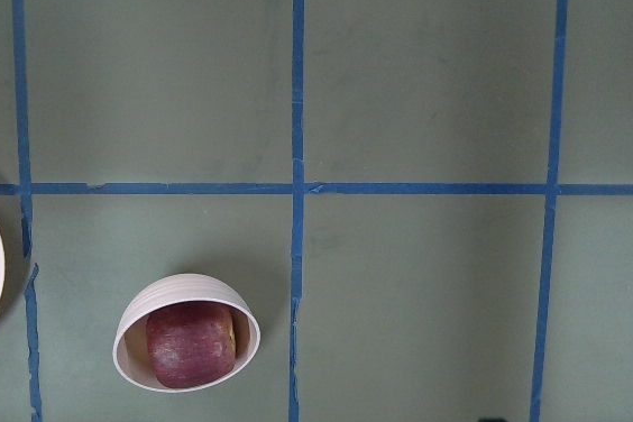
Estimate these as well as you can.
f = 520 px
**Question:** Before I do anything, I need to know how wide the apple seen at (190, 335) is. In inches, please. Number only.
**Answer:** 2.7

